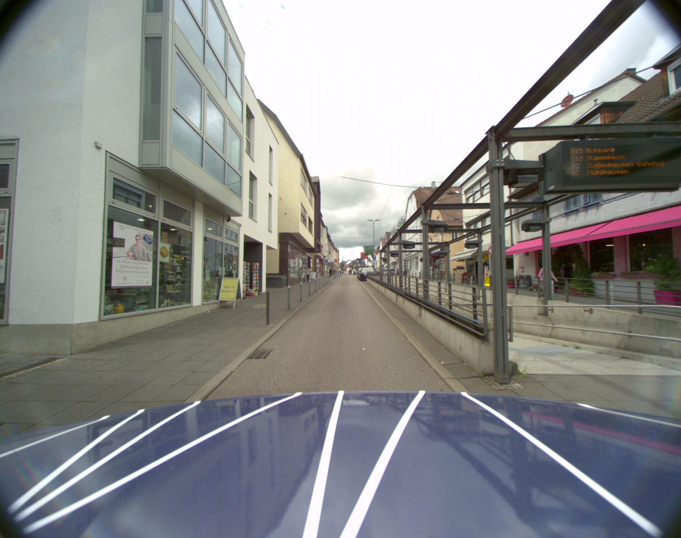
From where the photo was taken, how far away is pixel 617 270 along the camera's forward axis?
10.6 m

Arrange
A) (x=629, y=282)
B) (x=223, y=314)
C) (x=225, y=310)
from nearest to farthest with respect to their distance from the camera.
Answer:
(x=223, y=314) → (x=225, y=310) → (x=629, y=282)

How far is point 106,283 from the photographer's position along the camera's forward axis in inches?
189

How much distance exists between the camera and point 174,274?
6973 millimetres

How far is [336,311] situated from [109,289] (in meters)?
6.34

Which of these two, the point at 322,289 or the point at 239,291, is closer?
the point at 239,291

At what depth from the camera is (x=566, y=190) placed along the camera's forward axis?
9.18 ft

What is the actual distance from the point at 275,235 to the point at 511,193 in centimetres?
1489

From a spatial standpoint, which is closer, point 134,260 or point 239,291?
point 134,260

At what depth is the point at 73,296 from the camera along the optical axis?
424cm

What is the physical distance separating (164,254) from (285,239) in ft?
43.3

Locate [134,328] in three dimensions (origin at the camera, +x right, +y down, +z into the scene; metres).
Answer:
(-4.71, 1.30, 5.44)

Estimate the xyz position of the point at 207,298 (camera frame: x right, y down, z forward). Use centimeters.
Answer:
(-460, 90, 820)

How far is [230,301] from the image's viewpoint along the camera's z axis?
8.83m

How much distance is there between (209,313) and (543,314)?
393 inches

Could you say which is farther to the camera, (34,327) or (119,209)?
(119,209)

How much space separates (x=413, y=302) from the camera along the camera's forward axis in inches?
266

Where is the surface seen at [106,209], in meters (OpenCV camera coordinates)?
(-4.75, -1.26, 4.84)

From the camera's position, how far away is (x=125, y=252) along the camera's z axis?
5223 millimetres

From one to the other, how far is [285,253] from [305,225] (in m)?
5.09

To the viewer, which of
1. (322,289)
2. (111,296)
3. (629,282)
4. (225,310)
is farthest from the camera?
(322,289)

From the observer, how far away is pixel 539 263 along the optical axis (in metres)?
15.3

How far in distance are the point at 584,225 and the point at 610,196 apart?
12.7m
